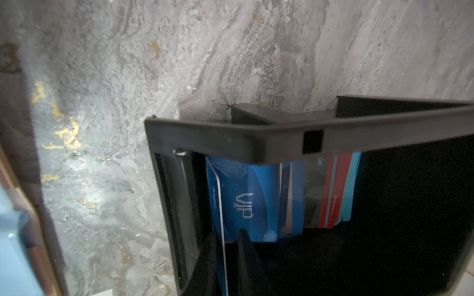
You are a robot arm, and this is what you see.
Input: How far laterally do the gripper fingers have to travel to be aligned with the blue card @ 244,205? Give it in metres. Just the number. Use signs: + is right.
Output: 0.015
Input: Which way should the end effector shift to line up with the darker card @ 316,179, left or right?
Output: right
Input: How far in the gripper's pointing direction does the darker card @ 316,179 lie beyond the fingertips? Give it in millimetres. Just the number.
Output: 41
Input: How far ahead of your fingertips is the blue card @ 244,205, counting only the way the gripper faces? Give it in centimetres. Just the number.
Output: 2.9
